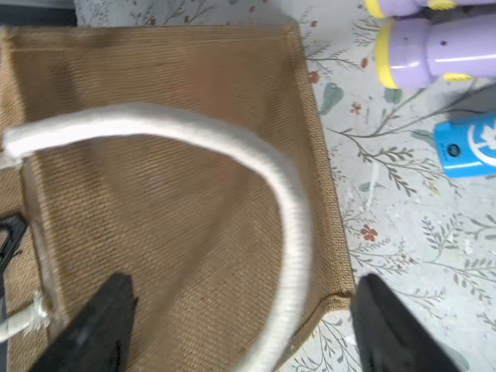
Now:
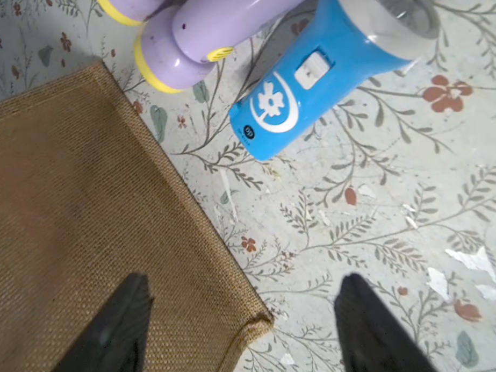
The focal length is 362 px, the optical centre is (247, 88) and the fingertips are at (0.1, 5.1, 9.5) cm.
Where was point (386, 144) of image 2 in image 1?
out of view
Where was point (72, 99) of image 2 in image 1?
[268, 46]
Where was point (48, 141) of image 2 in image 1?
[250, 73]
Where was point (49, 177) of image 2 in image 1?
[249, 103]
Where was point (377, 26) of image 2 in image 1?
out of view
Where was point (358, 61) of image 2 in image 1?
out of view
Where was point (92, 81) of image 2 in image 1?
[284, 38]
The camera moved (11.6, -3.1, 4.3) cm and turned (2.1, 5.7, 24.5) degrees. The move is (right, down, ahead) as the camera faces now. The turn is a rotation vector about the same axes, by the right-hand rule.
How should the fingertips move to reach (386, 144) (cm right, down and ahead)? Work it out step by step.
Match in image 1: out of view, so can't triangulate
Estimated depth ≈ 19.4 cm
Right of the camera ≈ 7.5 cm
Down from the camera ≈ 2.8 cm
From the fingertips = (right, down, depth) - fingertips = (7.5, 2.8, 19.4) - (0.1, 5.1, 9.5) = (7.4, -2.3, 9.9) cm
Between the fingers? no
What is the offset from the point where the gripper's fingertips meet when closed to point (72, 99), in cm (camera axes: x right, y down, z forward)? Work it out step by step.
Match in image 1: (268, 46)
Lens distortion: small
Without the rotation = (268, 46) rotated by (-2.1, -5.7, -24.5) degrees = (217, 62)
Shift in x = 217 - 72 = 145 px
Pixels from centre = 217 - 247 = -30 px
Depth = (focal length × move right - pixels from centre × move ahead) / shift = (362 × 11.6 - (-30) × 4.3) / 145 = (4199.2 - (-129)) / 145 = 4328.2 / 145 = 29.8 cm
Right of the camera = (x - centre x) × depth / focal length = (72 - 247) × 29.8 / 362 = -14.4 cm
Down from the camera = (y - centre y) × depth / focal length = (99 - 88) × 29.8 / 362 = 0.9 cm
From the fingertips = (right, down, depth) - fingertips = (-14.4, 0.9, 29.8) - (0.1, 5.1, 9.5) = (-14.5, -4.2, 20.3) cm
Between the fingers? no
